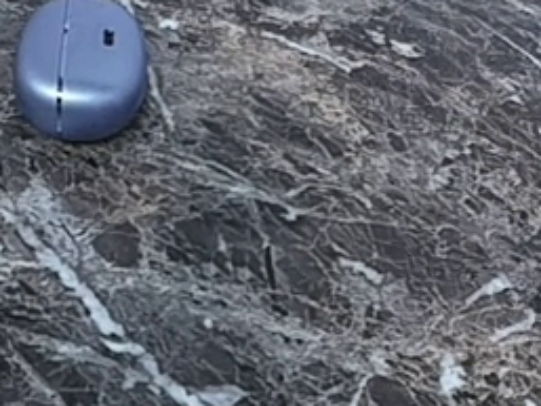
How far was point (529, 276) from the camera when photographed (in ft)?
0.844

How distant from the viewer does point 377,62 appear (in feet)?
1.038

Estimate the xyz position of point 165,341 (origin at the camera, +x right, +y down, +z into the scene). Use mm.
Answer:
(-31, 41, 209)

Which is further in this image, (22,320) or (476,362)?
(476,362)

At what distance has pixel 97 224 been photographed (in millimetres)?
229

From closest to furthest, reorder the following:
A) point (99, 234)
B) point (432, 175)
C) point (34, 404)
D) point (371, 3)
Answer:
1. point (34, 404)
2. point (99, 234)
3. point (432, 175)
4. point (371, 3)

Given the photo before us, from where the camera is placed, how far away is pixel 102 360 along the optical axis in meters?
0.200

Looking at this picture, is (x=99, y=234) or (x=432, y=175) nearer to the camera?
(x=99, y=234)

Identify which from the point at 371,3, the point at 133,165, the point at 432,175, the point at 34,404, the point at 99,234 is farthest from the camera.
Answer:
the point at 371,3

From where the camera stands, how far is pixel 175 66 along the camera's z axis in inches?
11.20

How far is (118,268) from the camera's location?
221mm

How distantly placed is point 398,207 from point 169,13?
130mm

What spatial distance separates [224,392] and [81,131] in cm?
10.1

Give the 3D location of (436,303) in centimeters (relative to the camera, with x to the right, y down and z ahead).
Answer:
(5.7, 3.4, 24.0)

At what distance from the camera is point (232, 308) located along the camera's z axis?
0.725 feet

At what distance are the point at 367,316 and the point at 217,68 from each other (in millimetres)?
120

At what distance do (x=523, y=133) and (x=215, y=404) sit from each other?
0.191 m

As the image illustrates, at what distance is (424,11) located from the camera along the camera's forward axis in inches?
13.93

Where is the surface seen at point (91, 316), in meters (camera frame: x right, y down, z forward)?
(-0.053, 0.034, 0.208)

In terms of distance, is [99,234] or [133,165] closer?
[99,234]

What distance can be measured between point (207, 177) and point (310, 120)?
54mm

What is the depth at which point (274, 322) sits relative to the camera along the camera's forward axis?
0.725 feet

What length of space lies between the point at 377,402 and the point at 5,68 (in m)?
0.184
